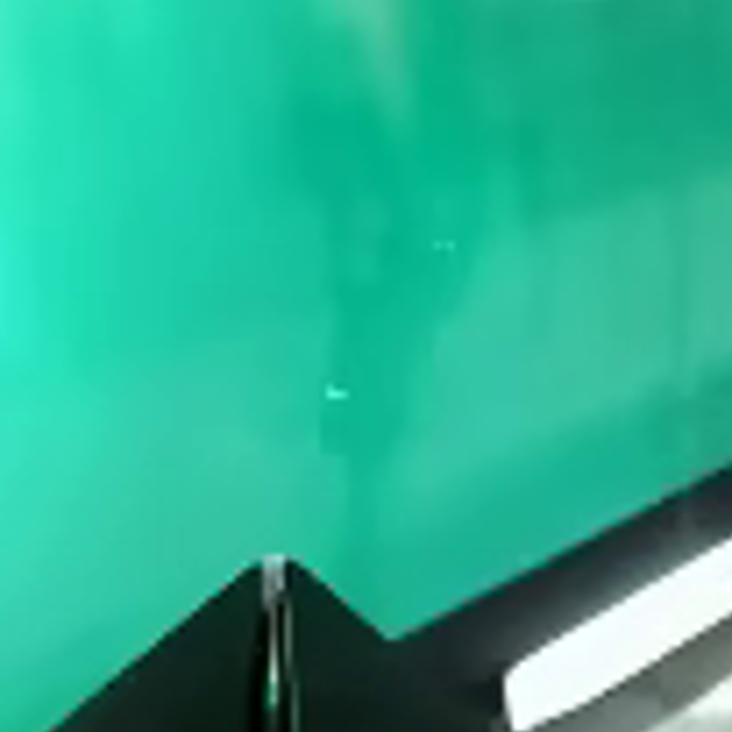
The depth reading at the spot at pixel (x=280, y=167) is 17 in.
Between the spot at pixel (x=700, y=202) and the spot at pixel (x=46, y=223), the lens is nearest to the spot at pixel (x=46, y=223).
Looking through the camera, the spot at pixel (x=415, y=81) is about 18 in away.
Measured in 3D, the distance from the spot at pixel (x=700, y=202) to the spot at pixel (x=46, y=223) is 10 in.
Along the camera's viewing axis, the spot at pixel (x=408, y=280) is 19 in out.
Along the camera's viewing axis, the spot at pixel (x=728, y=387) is 23 in out.
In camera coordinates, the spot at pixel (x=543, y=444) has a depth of 21 in.
